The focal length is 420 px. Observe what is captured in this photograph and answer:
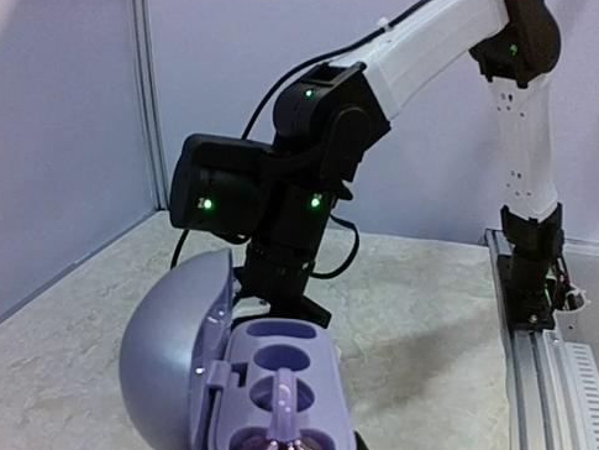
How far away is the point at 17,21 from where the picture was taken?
52.8cm

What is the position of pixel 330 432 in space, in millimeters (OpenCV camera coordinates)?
(6, 38, 70)

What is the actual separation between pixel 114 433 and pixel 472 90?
0.749m

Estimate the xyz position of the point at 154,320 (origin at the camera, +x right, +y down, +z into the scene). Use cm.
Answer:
(-2.6, 1.7, 7.0)

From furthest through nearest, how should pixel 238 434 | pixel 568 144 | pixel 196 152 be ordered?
pixel 568 144
pixel 196 152
pixel 238 434

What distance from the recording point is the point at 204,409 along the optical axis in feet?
0.230

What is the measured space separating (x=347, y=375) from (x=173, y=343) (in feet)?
1.385

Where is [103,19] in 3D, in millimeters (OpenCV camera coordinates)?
(-392, -420, 718)

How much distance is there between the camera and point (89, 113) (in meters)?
0.732

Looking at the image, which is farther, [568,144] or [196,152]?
[568,144]

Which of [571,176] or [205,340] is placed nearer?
[205,340]

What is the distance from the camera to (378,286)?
2.040 ft

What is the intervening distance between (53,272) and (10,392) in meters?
0.316

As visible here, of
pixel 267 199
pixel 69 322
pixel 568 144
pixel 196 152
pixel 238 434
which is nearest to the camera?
pixel 238 434

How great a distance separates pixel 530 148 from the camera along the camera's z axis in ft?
1.417

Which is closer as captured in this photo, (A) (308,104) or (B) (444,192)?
(A) (308,104)

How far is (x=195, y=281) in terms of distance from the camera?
0.084 meters

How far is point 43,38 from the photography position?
0.588 meters

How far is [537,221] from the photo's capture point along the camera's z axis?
18.84 inches

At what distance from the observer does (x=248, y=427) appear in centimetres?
6.9

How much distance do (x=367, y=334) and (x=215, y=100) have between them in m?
0.587

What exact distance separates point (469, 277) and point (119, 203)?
2.320 ft
